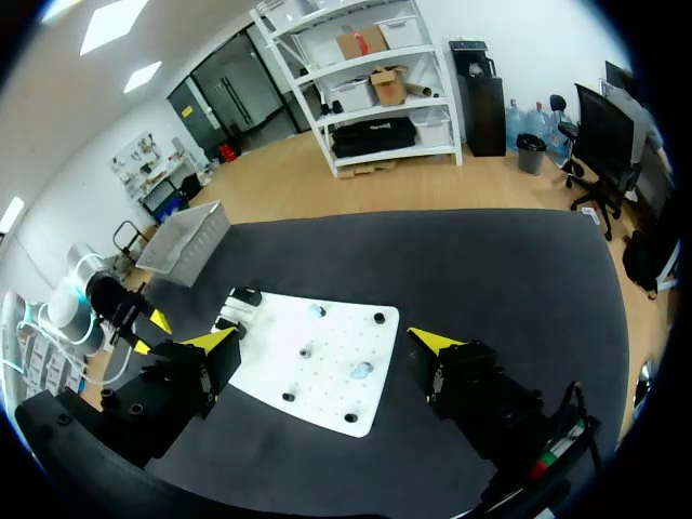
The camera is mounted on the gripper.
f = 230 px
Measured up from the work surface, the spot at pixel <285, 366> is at 0.0 cm.
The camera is 25.9 cm above the work surface.
